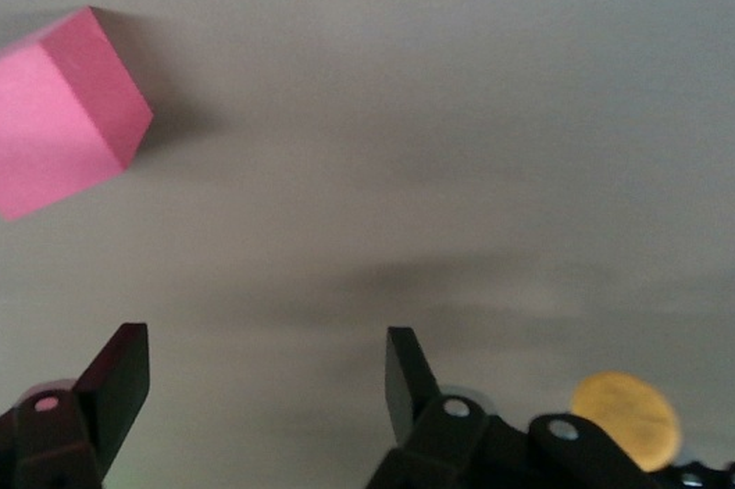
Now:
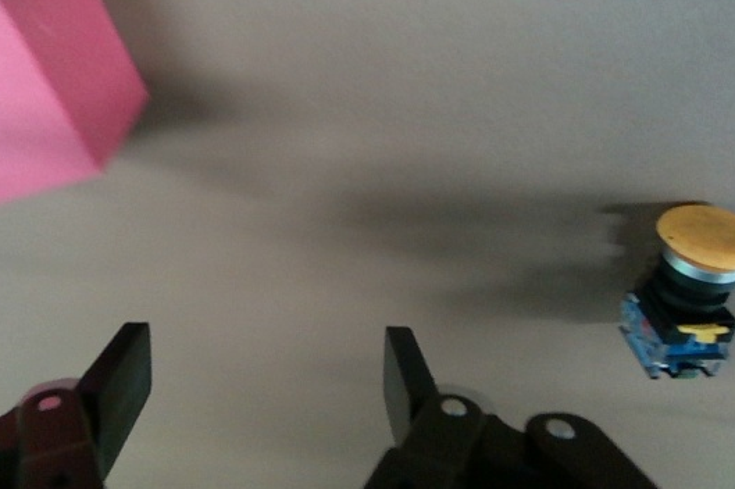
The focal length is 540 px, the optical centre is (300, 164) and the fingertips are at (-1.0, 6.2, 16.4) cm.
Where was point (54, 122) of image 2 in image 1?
[87, 135]
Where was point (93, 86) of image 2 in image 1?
[113, 108]
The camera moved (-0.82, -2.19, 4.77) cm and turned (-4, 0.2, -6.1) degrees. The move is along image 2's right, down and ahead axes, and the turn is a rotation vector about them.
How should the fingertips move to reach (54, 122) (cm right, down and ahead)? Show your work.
Match in image 1: (87, 135)
Lens distortion: small
Corrected for the turn = (87, 135) rotated by (4, -0.2, 6.1) degrees = (90, 74)
Shift in y = 74 - 122 = -48 px
Pixels from centre = 74 - 164 = -90 px
Depth = (focal length * move down - pixels from centre * move ahead) / shift = (540 * (-2.19) - (-90) * 4.77) / (-48) = (-1182.6 - (-429.3)) / (-48) = -753.3 / (-48) = 15.7 cm
Right of the camera = (x - centre x) * depth / focal length = (54 - 300) * 15.7 / 540 = -7.2 cm
Down from the camera = (y - centre y) * depth / focal length = (122 - 164) * 15.7 / 540 = -1.2 cm
From the fingertips = (right, down, depth) - fingertips = (-7.2, -1.2, 15.7) - (-1.0, 6.2, 16.4) = (-6.2, -7.4, -0.7) cm
If I closed now, would that point be between the fingertips? no
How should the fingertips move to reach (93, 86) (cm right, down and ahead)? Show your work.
Match in image 1: (113, 108)
Lens distortion: small
Corrected for the turn = (113, 108) rotated by (4, -0.2, 6.1) degrees = (118, 50)
Shift in y = 50 - 86 = -36 px
Pixels from centre = 50 - 164 = -114 px
Depth = (focal length * move down - pixels from centre * move ahead) / shift = (540 * (-2.19) - (-114) * 4.77) / (-36) = (-1182.6 - (-543.78)) / (-36) = -638.82 / (-36) = 17.7 cm
Right of the camera = (x - centre x) * depth / focal length = (93 - 300) * 17.7 / 540 = -6.8 cm
Down from the camera = (y - centre y) * depth / focal length = (86 - 164) * 17.7 / 540 = -2.6 cm
From the fingertips = (right, down, depth) - fingertips = (-6.8, -2.6, 17.7) - (-1.0, 6.2, 16.4) = (-5.8, -8.8, 1.3) cm
If I closed now, would that point be between the fingertips? no
